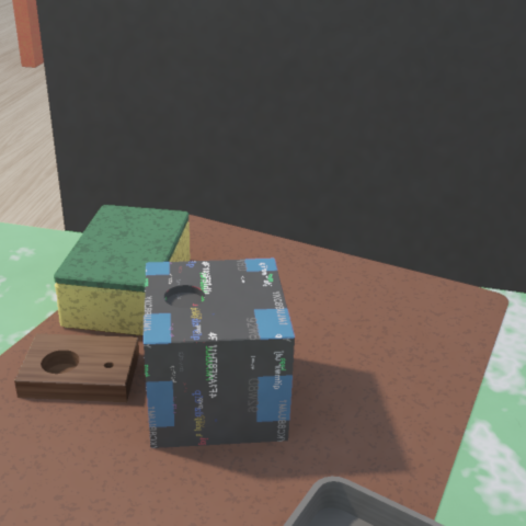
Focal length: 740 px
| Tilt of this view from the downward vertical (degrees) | 59 |
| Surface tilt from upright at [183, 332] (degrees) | 90 |
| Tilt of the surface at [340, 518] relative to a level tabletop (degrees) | 0 |
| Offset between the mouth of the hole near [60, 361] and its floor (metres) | 0.010 |
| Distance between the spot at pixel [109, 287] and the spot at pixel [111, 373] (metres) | 0.057 |
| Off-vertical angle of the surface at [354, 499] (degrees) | 0 |
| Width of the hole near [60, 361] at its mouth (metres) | 0.021 |
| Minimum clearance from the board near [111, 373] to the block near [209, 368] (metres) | 0.008 |
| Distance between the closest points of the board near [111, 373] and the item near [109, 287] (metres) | 0.016 |
